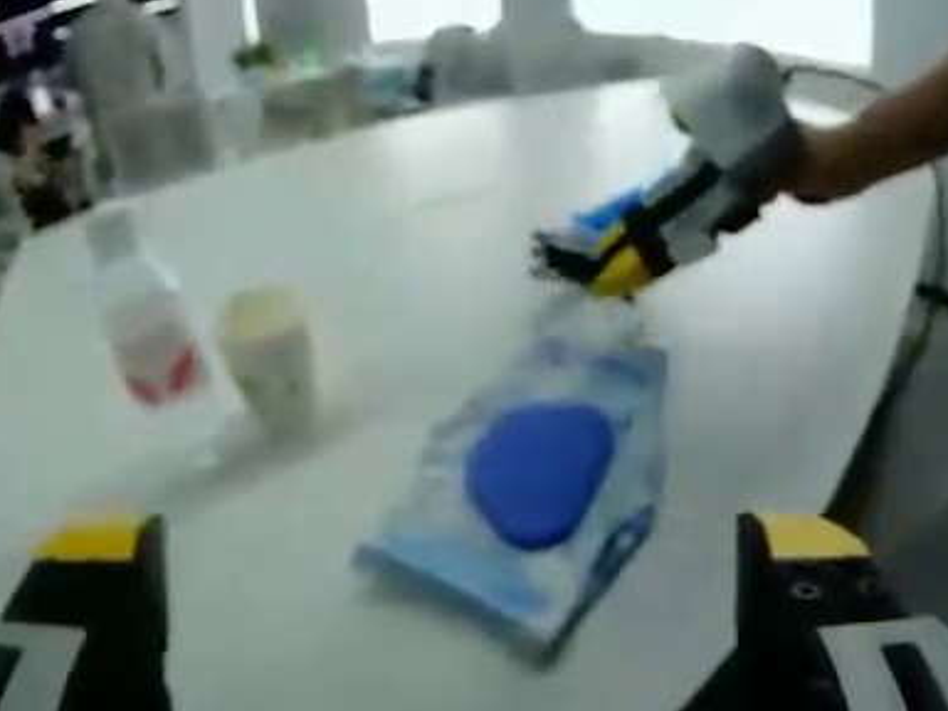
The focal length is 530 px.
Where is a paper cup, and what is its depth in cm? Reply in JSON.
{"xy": [265, 339], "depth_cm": 29.8}
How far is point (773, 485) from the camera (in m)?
0.252
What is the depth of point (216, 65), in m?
4.757
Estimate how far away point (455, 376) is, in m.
0.378
